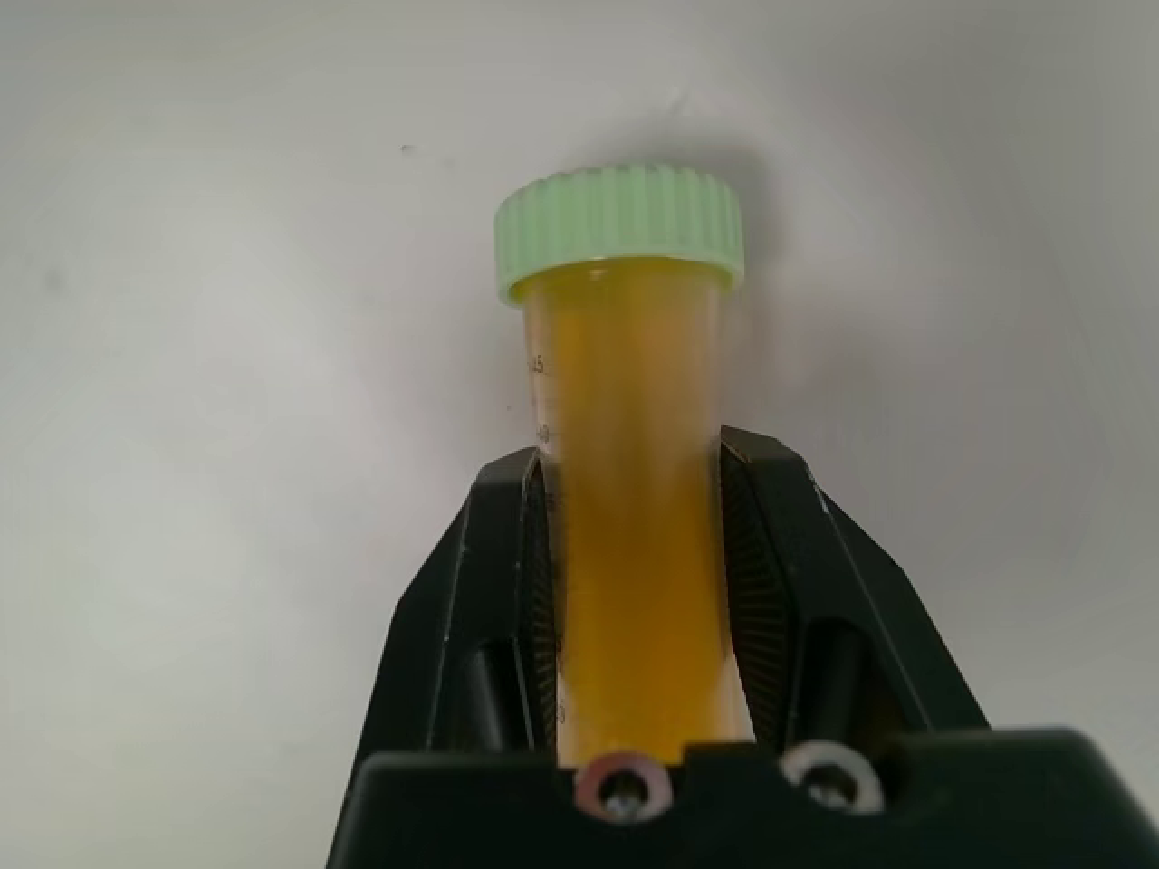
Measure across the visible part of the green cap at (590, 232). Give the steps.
True size ≈ 3.2 cm
Edges: (493, 242), (742, 217)
Size in the image = √((742 − 493)² + (242 − 217)²) = 250 px
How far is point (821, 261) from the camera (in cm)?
10.8
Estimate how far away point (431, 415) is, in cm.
11.3
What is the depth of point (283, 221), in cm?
11.8
